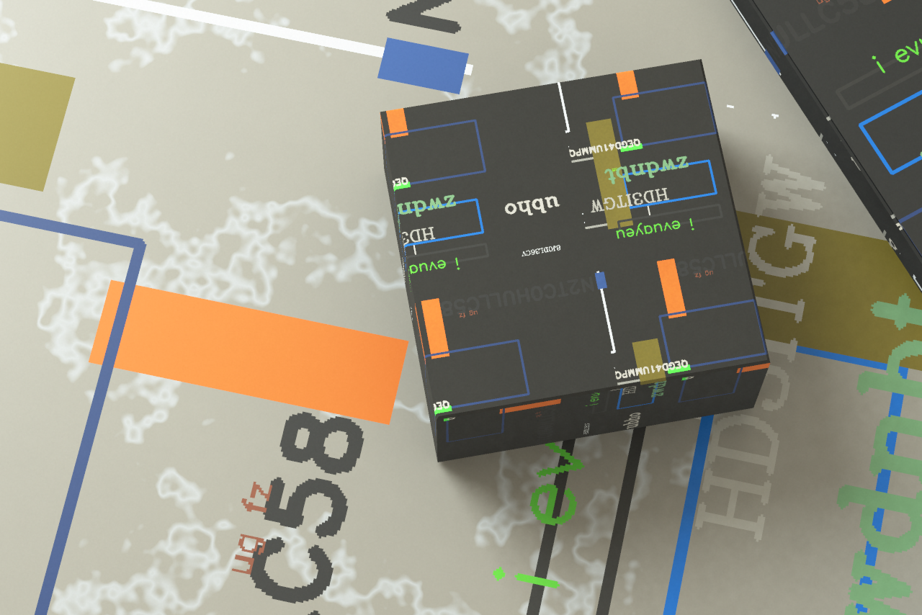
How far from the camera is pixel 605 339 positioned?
2.573 feet

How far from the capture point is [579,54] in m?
0.866

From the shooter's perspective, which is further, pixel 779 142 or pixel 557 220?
pixel 779 142

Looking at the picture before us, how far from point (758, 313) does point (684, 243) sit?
30 millimetres

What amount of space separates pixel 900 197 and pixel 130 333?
0.245m

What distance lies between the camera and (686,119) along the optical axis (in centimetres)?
80.7

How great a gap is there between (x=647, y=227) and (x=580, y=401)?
0.057 meters

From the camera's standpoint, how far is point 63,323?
0.837 metres

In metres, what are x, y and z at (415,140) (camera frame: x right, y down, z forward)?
(-0.014, -0.051, 0.804)

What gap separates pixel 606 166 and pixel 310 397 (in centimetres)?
11.8

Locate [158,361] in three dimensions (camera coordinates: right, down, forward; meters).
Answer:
(-0.095, 0.017, 0.833)

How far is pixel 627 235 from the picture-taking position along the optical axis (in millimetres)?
795

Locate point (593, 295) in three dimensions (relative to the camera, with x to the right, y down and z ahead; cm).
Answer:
(3.9, -0.4, 78.9)

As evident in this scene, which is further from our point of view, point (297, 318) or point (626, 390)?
point (297, 318)

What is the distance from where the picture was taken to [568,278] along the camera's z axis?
2.593 feet

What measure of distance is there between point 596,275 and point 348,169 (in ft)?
0.344

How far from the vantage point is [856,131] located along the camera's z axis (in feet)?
2.754

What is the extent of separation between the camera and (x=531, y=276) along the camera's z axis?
31.12 inches

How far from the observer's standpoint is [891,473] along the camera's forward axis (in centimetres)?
82.1

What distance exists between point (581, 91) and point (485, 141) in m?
0.034
